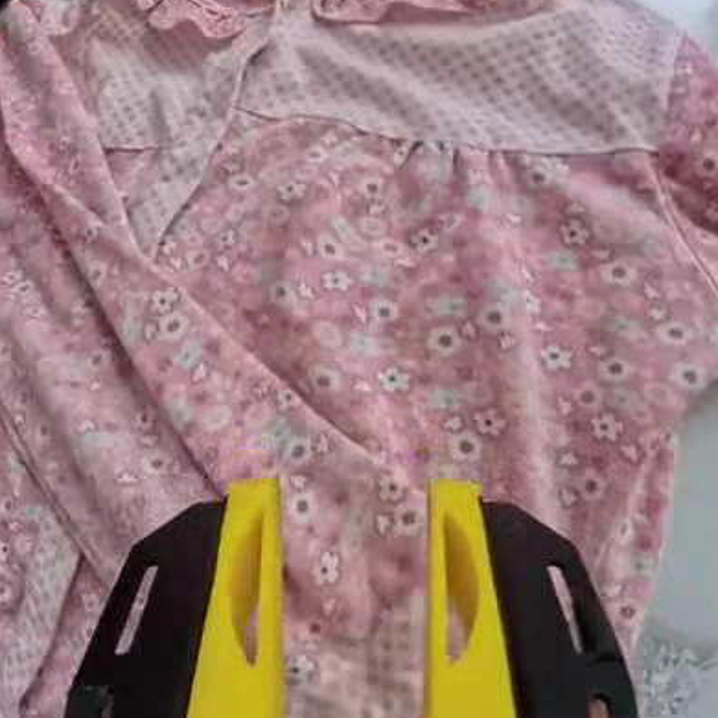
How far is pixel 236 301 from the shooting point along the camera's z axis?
0.741ft

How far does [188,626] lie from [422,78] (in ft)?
0.914

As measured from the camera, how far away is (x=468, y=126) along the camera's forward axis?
244mm

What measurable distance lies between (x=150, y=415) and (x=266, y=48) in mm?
220

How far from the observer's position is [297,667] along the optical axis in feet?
0.585

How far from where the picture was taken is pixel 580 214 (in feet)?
0.717

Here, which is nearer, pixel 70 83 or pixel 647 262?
pixel 647 262

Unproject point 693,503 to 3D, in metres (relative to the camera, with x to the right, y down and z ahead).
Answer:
(0.142, 0.052, 0.187)

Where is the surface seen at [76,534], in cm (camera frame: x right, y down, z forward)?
(-13.3, 7.6, 20.8)

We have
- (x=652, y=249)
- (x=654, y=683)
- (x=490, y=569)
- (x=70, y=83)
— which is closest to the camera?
(x=490, y=569)

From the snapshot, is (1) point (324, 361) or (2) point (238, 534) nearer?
(2) point (238, 534)

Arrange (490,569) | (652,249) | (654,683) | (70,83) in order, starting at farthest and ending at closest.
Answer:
1. (70,83)
2. (652,249)
3. (654,683)
4. (490,569)

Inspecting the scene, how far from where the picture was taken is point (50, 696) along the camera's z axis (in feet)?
0.622

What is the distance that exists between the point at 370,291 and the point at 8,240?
21.7cm

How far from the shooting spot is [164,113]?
0.266 metres

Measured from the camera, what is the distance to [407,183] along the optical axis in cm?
24.0

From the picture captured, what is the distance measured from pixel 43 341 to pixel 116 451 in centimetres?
7.7

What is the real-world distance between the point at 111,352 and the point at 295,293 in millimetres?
93

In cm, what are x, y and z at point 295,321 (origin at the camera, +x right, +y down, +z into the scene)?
(-2.6, -1.6, 21.6)

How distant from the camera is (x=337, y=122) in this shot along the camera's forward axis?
0.257 m

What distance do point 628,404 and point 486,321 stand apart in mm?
63

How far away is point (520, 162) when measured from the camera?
233mm

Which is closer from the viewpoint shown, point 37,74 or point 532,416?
point 532,416
